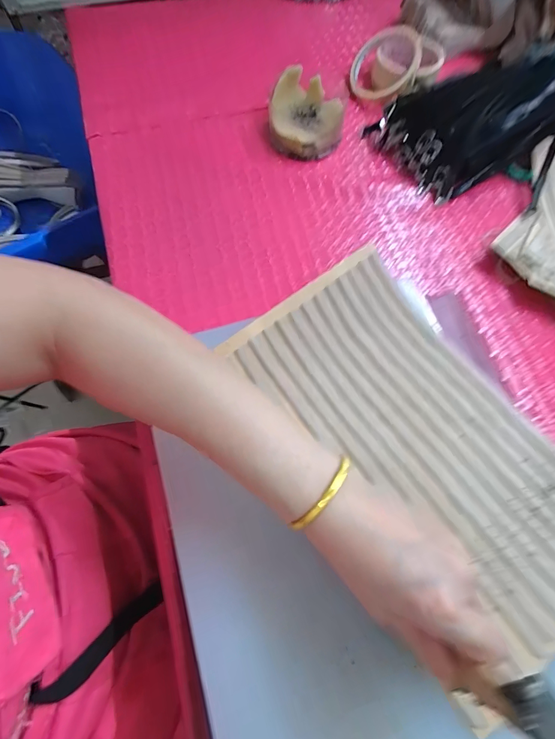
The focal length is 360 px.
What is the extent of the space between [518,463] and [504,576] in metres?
0.082

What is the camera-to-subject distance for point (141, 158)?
44.2 centimetres

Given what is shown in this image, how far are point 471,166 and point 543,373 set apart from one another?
243 mm

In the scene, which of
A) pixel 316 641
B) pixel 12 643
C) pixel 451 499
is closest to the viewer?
pixel 12 643

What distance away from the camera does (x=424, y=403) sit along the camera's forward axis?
29.3cm

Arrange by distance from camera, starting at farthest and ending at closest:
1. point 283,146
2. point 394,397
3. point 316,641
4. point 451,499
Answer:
point 283,146
point 394,397
point 451,499
point 316,641

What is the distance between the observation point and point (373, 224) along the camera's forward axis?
0.414 meters

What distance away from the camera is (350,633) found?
0.236m

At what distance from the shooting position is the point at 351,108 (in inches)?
19.30

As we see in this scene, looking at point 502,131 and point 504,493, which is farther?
point 502,131

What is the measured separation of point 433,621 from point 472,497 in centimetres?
12.4

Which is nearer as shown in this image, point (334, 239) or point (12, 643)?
point (12, 643)

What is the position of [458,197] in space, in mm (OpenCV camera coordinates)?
(217, -207, 429)

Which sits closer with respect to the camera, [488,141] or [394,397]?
[394,397]

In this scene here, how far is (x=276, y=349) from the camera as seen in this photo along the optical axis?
29.1 centimetres

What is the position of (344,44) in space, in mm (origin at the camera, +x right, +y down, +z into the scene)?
(104, -504, 553)

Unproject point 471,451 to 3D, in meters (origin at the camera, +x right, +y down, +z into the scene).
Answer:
(0.151, 0.064, 0.278)

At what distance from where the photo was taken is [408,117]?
16.61 inches

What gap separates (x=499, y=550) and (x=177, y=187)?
0.473 metres

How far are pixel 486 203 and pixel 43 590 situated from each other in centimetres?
57.2

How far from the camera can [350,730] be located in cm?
21.9

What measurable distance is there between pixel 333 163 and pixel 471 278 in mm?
218

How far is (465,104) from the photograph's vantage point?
1.301 ft
